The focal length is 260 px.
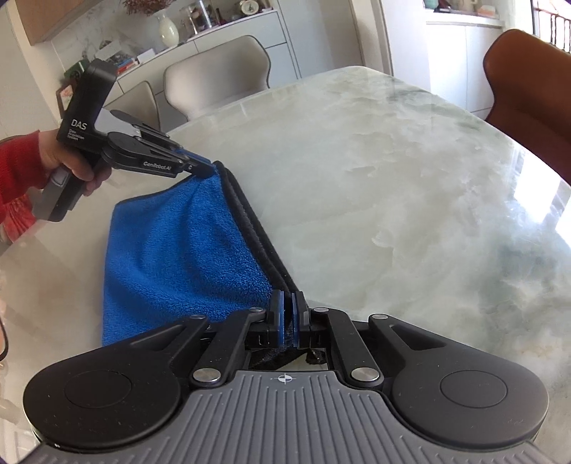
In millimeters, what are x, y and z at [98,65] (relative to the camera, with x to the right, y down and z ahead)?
(-145, -133, 140)

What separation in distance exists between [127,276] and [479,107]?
2.19m

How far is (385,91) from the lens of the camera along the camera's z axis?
0.42 m

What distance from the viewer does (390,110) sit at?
361 millimetres

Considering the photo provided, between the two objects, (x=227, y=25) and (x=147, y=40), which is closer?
(x=227, y=25)

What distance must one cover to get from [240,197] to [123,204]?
0.604ft

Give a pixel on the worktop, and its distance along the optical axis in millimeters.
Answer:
[393, 186], 251 millimeters

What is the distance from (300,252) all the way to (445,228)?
0.13 m

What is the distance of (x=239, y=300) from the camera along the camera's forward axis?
175mm

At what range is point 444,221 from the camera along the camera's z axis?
20.6cm

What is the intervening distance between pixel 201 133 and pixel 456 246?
0.48 metres

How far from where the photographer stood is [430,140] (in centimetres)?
28.7

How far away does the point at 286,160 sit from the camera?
0.33 metres

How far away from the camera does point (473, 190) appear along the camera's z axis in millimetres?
217

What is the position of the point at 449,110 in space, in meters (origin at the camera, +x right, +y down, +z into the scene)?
(0.259, -0.196, 0.328)

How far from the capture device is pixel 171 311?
0.18m

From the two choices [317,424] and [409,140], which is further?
[409,140]

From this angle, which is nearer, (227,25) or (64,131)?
(64,131)

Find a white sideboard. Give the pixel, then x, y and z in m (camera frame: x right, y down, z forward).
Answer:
(228, 36), at (-0.251, -0.913, 0.960)
